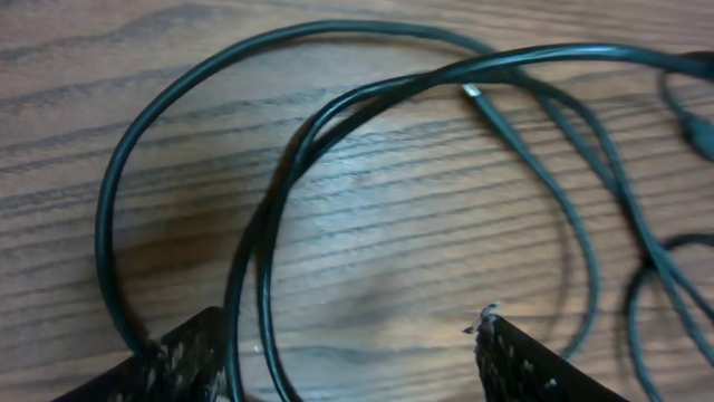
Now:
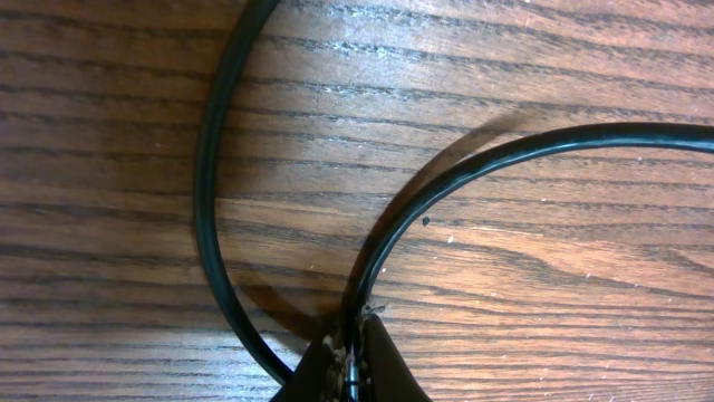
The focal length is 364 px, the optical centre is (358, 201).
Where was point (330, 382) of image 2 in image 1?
on the gripper
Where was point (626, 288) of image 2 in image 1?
[441, 352]
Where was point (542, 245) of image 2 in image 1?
[340, 335]
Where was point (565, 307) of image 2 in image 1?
[389, 380]
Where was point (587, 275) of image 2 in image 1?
[395, 349]
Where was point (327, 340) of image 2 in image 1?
on the gripper
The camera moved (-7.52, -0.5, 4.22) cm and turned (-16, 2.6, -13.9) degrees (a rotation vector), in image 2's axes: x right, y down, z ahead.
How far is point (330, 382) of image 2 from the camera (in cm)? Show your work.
Match in image 1: it moves with the camera, so can't triangulate
Depth ≈ 6.1 cm
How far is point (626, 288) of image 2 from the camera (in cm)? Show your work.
Match in image 1: (441, 352)
Lens distortion: small
Corrected for the turn = (441, 352) rotated by (16, -2.6, 13.9) degrees = (395, 255)
Parallax in x = 395 − 626 = -231 px
Pixels from centre = 395 − 358 = 37 px
Depth = (focal length × move right − pixels from centre × move ahead) ÷ parallax = (364 × (-7.52) − 37 × 4.22) ÷ (-231) = (-2737.28 − 156.14) ÷ (-231) = -2893.42 ÷ (-231) = 12.5 cm
